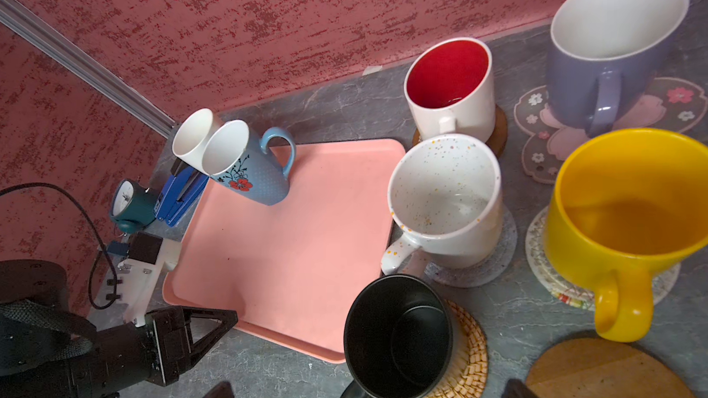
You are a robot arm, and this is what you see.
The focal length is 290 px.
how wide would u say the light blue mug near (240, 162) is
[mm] 82 mm
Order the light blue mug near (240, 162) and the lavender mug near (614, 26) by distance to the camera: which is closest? The lavender mug
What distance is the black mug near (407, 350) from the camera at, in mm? 283 mm
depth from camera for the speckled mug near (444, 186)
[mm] 306 mm
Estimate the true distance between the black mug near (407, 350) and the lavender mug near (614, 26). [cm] 34 cm
